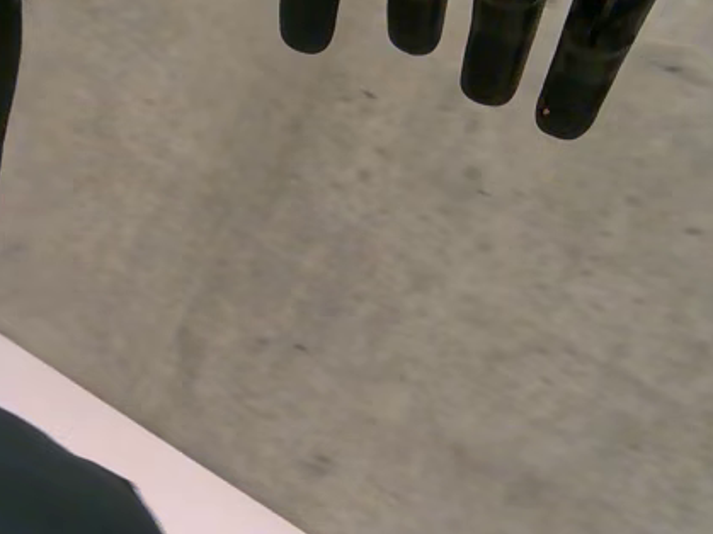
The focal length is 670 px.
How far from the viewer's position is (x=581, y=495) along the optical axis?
2.141ft

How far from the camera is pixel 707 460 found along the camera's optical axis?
2.087 ft

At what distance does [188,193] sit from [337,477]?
33.6 centimetres

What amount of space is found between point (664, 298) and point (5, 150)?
0.71 meters

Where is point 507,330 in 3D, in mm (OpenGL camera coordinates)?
(143, -61, -659)

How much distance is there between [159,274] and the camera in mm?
712

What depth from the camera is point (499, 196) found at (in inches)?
25.88

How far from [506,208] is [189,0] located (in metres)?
0.39

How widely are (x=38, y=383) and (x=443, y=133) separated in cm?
49.5

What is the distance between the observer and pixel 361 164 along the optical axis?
676 mm

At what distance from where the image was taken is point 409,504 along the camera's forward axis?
0.68 metres

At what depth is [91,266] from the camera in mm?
723

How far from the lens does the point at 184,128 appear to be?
70.2 cm

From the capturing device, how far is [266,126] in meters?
0.69

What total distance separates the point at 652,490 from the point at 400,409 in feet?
0.79

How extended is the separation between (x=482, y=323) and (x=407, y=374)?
8.8 cm

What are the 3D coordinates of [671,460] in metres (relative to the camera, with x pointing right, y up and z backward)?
(0.287, -0.178, -0.640)

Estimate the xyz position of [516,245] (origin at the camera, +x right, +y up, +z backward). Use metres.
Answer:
(0.150, 0.020, -0.656)
